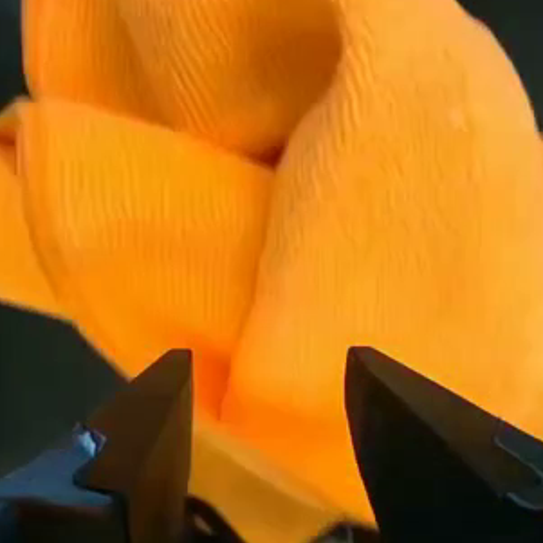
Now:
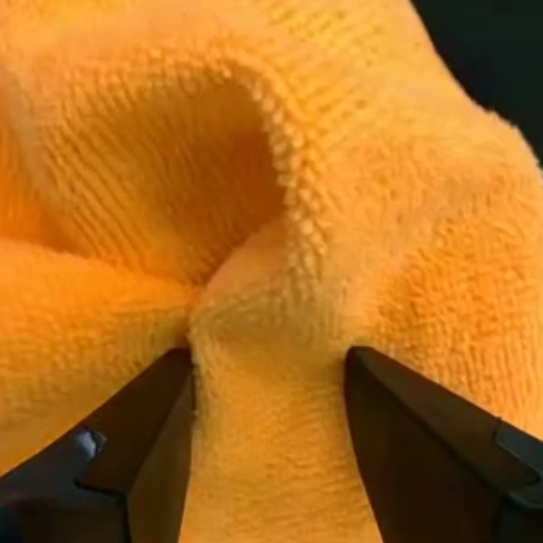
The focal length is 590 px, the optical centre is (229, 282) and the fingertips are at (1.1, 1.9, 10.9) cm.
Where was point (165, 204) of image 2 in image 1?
[243, 89]
